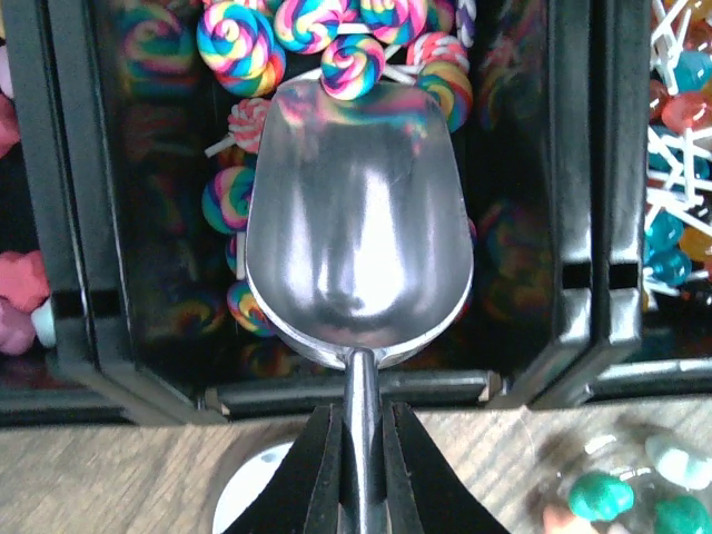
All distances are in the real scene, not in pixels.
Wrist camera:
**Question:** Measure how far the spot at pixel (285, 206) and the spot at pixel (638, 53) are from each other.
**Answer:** Roughly 8.9 centimeters

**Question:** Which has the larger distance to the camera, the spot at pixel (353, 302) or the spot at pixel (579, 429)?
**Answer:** The spot at pixel (579, 429)

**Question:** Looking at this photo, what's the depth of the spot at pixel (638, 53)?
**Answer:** Roughly 9.2 centimeters

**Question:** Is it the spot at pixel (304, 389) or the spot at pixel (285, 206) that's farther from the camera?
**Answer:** The spot at pixel (304, 389)

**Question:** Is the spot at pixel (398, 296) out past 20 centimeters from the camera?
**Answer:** No

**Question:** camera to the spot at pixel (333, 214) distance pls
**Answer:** Roughly 11.8 centimeters

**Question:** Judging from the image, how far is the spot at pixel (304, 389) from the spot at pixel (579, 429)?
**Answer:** Roughly 12.8 centimeters

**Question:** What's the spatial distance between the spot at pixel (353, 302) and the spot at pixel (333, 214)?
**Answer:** Roughly 2.6 centimeters

